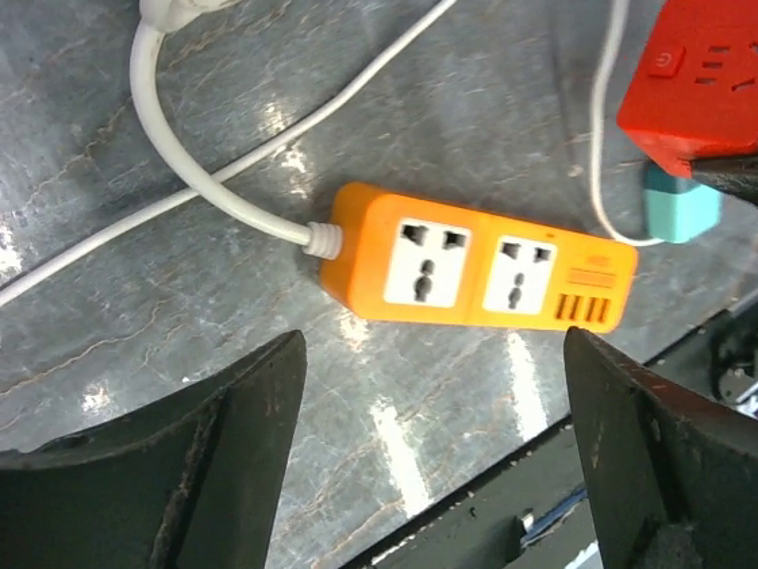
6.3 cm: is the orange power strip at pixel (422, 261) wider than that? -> No
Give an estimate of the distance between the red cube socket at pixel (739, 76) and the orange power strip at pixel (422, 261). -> About 13.7 cm
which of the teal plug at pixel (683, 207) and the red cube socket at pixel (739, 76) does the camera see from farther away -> The teal plug
